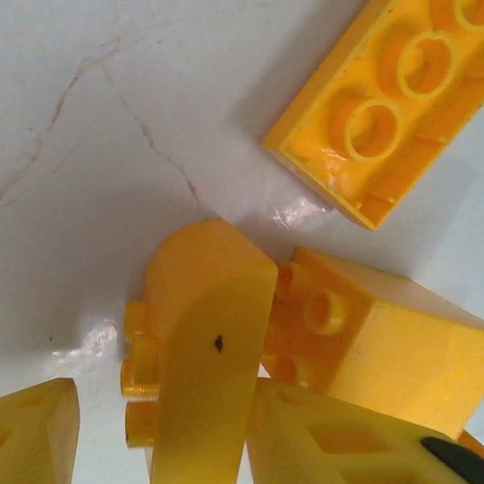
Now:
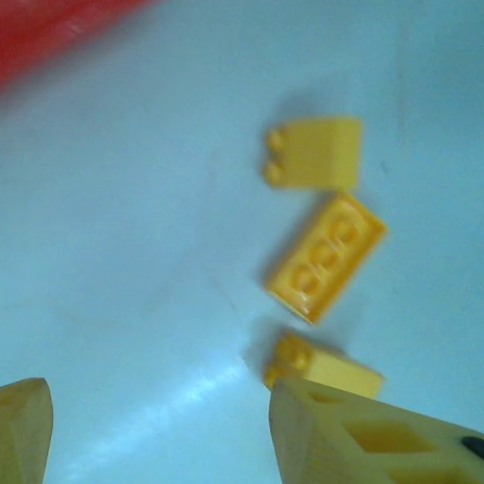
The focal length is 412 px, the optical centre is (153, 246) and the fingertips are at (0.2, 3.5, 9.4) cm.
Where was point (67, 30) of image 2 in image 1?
out of view
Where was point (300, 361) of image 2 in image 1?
[336, 319]
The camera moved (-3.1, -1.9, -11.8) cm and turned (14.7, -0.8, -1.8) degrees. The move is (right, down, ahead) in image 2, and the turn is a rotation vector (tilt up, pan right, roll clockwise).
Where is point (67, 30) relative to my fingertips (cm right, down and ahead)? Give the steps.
Match in image 1: out of view, so can't triangulate
Estimated depth ≈ 16.2 cm
Right of the camera = (x − centre x) × depth ÷ focal length = (67 − 153) × 16.2 ÷ 412 = -3.4 cm
Down from the camera = (y − centre y) × depth ÷ focal length = (30 − 246) × 16.2 ÷ 412 = -8.5 cm
From the fingertips = (right, down, depth) − fingertips = (-3.4, -8.5, 16.2) − (0.2, 3.5, 9.4) = (-3.6, -12.0, 6.8) cm
Between the fingers? no
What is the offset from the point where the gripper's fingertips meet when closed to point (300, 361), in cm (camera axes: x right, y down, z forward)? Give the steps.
Match in image 1: (336, 319)
Lens distortion: small
Without the rotation = (336, 319) rotated by (-14.7, 0.8, 1.8) degrees = (355, 443)
Disparity in y = 443 − 361 = 82 px
Pixels from centre = 443 − 246 = 197 px
Depth = (focal length × move down − pixels from centre × move ahead) ÷ disparity = (412 × (-1.9) − 197 × (-11.8)) ÷ 82 = (-782.8 − (-2324.6)) ÷ 82 = 1541.8 ÷ 82 = 18.8 cm
Right of the camera = (x − centre x) × depth ÷ focal length = (300 − 153) × 18.8 ÷ 412 = 6.7 cm
Down from the camera = (y − centre y) × depth ÷ focal length = (361 − 246) × 18.8 ÷ 412 = 5.2 cm
From the fingertips = (right, down, depth) − fingertips = (6.7, 5.2, 18.8) − (0.2, 3.5, 9.4) = (6.5, 1.7, 9.4) cm
Between the fingers? no
